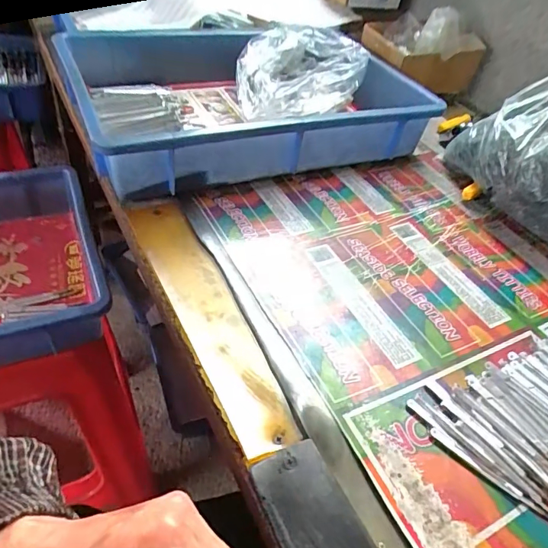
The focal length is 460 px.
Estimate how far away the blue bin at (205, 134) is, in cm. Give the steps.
Endpoints: (80, 118), (445, 106)
Actual span ~ 48.9 cm
Apparent span = sqrt((445 - 80)**2 + (118 - 106)**2) = 365 px
Depth = focal length * actual span / apparent span = 460 * 48.9 / 365 = 61.6 cm
